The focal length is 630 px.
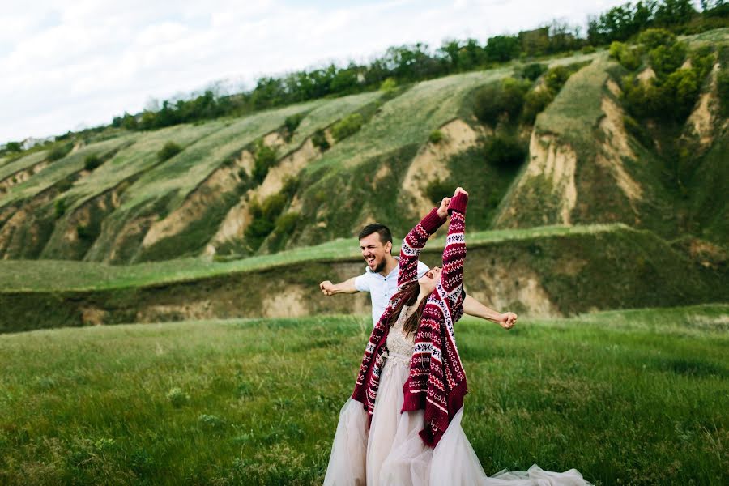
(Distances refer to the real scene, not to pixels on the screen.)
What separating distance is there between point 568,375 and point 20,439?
7.57m

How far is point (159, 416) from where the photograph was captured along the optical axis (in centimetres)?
833

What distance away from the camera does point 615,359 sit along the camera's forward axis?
1128 centimetres

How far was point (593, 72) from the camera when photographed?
182 ft

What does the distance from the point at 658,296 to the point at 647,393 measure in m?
29.2

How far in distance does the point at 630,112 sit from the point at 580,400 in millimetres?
49548

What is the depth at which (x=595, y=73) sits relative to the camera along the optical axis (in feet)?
181

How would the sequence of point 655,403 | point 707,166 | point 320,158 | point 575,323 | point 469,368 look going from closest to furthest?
point 655,403
point 469,368
point 575,323
point 707,166
point 320,158

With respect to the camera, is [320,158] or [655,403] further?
[320,158]

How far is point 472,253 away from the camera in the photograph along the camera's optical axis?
3556 cm

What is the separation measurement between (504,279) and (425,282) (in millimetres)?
30447

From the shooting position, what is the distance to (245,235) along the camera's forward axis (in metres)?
67.5

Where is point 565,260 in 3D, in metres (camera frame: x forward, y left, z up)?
(34.81, -11.08, -0.96)

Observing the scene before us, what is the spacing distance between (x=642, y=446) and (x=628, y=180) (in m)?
44.8

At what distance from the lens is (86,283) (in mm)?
35500

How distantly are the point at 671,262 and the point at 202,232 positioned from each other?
156ft

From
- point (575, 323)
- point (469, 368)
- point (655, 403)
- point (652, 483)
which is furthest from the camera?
point (575, 323)

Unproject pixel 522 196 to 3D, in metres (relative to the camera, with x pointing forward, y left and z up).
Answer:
(49.84, -12.42, 3.67)

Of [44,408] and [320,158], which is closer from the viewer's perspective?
[44,408]

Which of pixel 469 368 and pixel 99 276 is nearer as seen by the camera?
pixel 469 368

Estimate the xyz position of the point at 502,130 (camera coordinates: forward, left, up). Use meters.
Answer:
(59.56, -13.01, 10.65)

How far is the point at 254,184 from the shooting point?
73625 mm

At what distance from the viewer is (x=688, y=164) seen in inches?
1892
